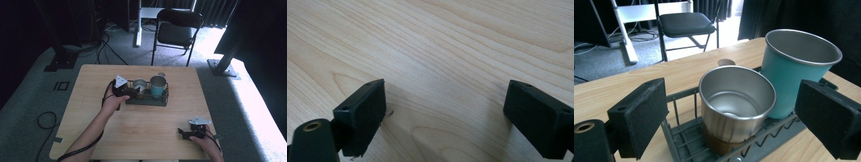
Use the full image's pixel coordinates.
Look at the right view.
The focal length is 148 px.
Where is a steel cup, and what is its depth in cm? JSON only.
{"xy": [736, 104], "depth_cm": 19.1}
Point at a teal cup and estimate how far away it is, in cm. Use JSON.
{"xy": [793, 67], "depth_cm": 15.9}
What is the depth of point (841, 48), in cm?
108.0
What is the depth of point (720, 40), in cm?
192.2
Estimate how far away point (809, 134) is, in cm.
26.0
